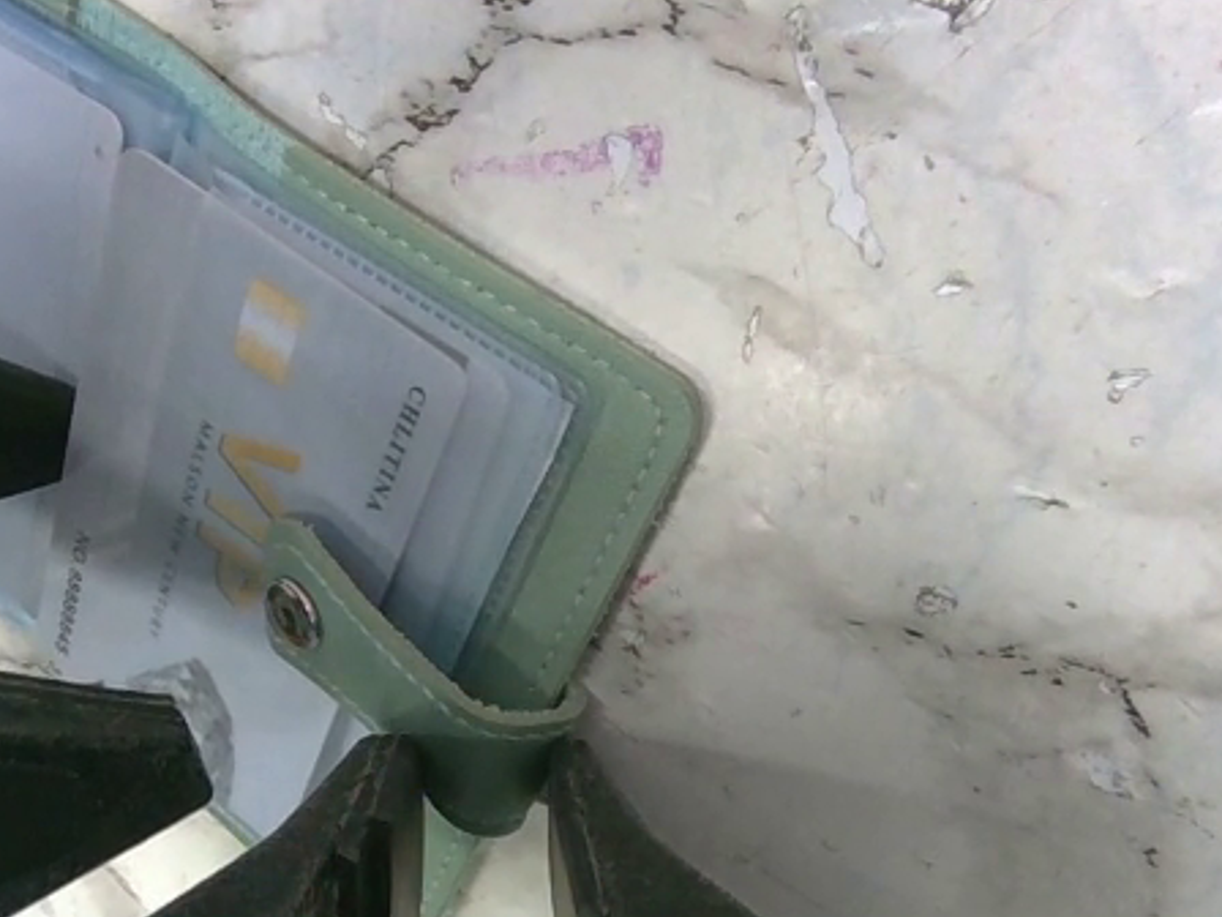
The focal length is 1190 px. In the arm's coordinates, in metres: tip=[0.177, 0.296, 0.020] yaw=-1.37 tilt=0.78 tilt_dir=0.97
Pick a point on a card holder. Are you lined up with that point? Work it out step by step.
Card holder: pixel (489, 705)
Going straight down, the gripper lands at: (483, 765)
Offset right in the picture ≈ 0.003 m
Offset up in the picture ≈ 0.010 m
Picture right, in the arm's axes = (cos(yaw), sin(yaw)) = (cos(-1.37), sin(-1.37)) = (0.199, -0.980)
Picture up, in the arm's axes = (-sin(yaw), cos(yaw)) = (0.980, 0.199)
Move = offset right * picture right + offset up * picture up = 0.003 * (0.199, -0.980) + 0.010 * (0.980, 0.199) = (0.010, -0.001) m
Target = tip + move = (0.177, 0.296) + (0.010, -0.001) = (0.187, 0.295) m
Length of the move = sqrt(0.010^2 + (-0.001)^2) = 0.010 m
Lined up (within 0.02 m)? 0.010 < 0.02, so yes
